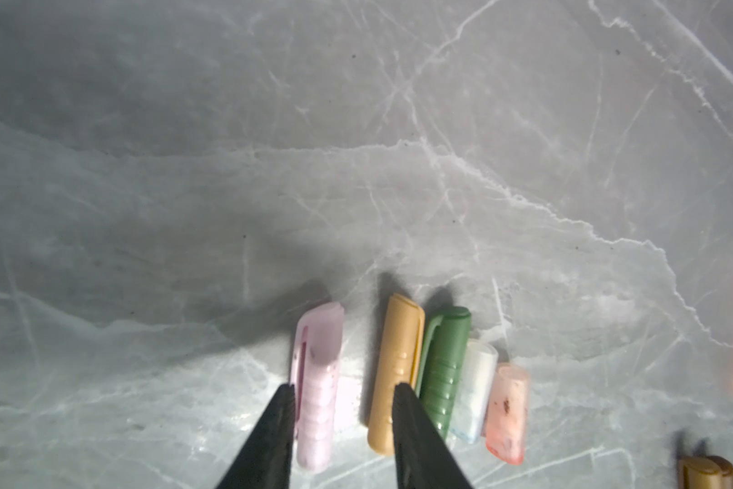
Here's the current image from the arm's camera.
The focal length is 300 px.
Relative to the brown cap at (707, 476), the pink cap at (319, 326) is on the left in the image.
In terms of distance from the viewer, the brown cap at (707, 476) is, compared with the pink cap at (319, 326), farther.
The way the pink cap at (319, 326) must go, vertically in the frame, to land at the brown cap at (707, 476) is down.
